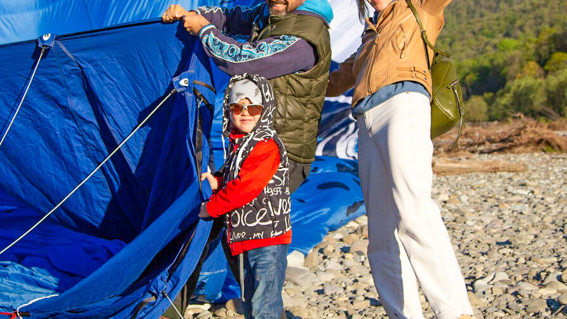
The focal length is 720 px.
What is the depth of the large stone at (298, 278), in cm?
478.9
